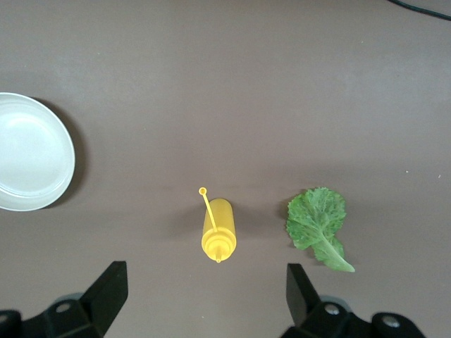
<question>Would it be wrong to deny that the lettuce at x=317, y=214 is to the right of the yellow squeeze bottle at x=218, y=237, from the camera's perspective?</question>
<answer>yes</answer>
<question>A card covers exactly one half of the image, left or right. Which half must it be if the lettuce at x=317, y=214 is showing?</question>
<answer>left</answer>
